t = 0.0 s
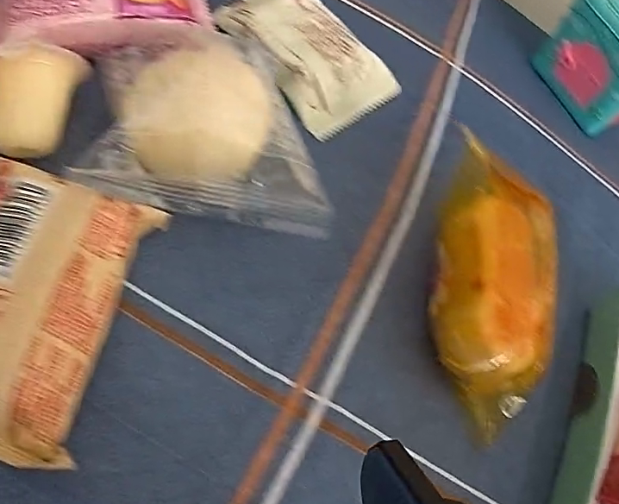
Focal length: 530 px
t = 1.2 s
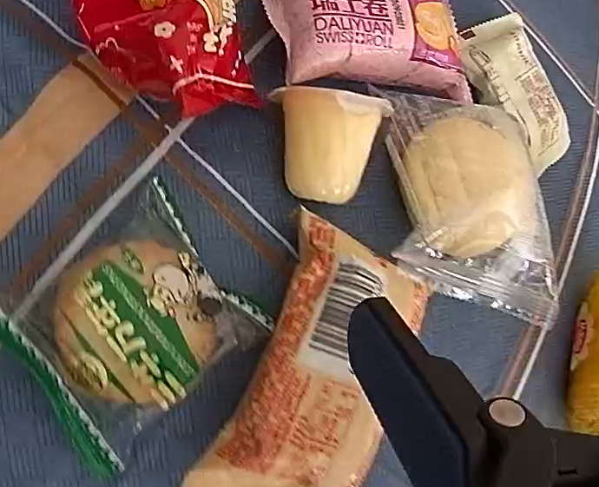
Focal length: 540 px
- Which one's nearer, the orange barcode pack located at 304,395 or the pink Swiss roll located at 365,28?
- the orange barcode pack
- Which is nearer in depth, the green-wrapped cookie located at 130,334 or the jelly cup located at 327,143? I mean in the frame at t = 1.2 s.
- the green-wrapped cookie
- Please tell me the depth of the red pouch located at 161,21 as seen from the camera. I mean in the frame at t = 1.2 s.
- roughly 14.3 cm
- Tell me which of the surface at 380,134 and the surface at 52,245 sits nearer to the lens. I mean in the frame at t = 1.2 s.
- the surface at 52,245
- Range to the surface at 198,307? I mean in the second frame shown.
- roughly 16.2 cm
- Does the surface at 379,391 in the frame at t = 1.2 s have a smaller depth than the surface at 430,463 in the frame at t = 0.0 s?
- yep
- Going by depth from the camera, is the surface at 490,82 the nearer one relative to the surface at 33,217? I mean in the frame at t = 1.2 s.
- nope
